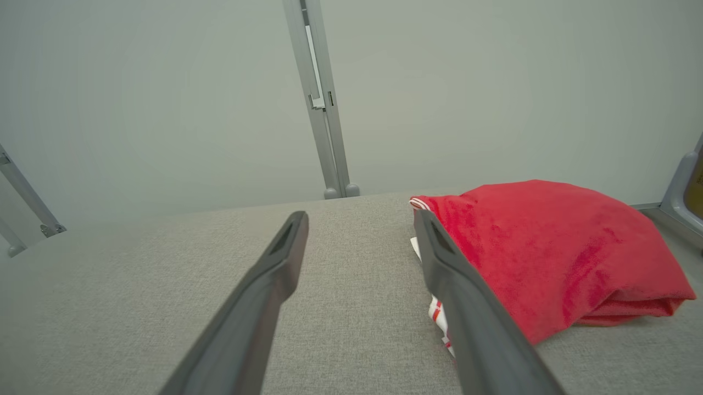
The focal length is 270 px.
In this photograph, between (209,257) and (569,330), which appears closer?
(569,330)

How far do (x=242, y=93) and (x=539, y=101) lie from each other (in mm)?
615

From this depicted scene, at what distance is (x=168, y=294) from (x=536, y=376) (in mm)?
347

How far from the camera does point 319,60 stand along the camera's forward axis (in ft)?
1.664

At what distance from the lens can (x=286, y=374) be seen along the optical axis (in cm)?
20.3

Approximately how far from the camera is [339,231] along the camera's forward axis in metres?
0.353

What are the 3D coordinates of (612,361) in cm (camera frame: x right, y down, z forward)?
(18.9, 12.0, 18.4)

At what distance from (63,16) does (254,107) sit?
1.250 feet

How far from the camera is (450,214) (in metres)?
0.274

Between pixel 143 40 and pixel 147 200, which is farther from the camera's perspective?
pixel 147 200

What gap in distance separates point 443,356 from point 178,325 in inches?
9.43

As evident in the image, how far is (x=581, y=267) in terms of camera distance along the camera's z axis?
0.206 meters

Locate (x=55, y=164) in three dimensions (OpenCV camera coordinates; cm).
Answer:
(-72.4, -7.6, 62.6)

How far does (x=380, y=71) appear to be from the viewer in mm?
527

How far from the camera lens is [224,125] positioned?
1.865 feet

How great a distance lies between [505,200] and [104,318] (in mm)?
433

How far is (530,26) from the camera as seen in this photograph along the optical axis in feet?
1.604

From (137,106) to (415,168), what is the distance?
2.026ft

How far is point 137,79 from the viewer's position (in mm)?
521

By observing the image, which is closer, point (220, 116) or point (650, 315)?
point (650, 315)

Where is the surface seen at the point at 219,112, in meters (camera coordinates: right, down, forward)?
(-0.271, -0.172, 0.553)

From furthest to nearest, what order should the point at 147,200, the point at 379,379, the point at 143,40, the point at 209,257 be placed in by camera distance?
1. the point at 147,200
2. the point at 143,40
3. the point at 209,257
4. the point at 379,379

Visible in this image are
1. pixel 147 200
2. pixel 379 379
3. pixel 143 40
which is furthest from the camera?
pixel 147 200
